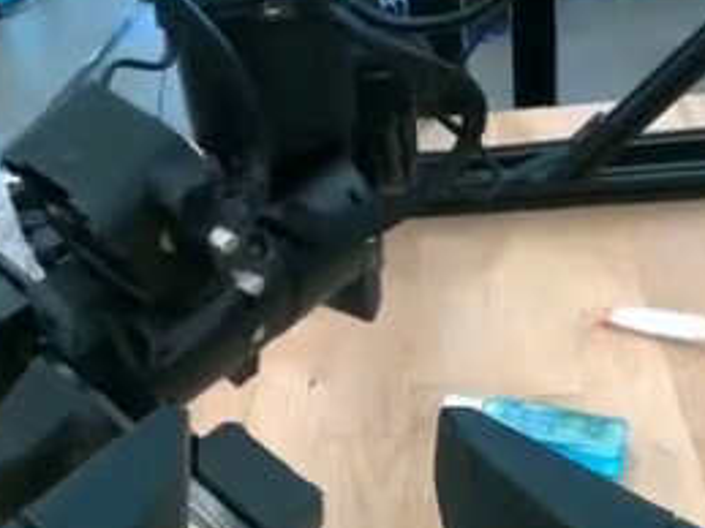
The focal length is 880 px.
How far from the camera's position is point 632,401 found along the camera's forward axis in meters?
0.491

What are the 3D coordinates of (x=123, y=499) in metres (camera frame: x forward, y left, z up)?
(0.076, 0.020, -0.021)

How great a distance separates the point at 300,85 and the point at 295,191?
3.5 cm

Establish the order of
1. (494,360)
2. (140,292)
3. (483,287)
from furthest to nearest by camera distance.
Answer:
1. (483,287)
2. (494,360)
3. (140,292)

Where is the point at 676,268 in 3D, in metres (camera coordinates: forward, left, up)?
(0.588, -0.201, -0.003)

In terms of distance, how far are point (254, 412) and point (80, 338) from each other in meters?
0.280

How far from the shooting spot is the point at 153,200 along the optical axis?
215 millimetres

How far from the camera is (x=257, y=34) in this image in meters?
0.255

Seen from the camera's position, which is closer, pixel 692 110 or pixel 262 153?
pixel 262 153

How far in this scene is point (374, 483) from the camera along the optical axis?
459 mm

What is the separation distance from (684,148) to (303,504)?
1.823 ft

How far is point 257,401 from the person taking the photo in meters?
0.521

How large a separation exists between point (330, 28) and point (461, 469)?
193mm

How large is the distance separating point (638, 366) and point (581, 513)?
45.7 centimetres

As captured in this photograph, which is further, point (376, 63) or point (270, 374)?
point (270, 374)

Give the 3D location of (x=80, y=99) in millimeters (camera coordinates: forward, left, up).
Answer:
(228, 73, 44)

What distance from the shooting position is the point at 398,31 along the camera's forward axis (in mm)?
298

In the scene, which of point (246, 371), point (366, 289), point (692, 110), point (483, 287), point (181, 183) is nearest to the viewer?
point (181, 183)

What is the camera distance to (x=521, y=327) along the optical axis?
0.556 meters

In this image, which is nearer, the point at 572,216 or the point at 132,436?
the point at 132,436

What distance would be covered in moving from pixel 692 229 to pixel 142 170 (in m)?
0.495

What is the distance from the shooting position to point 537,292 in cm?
58.4

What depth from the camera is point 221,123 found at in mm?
266
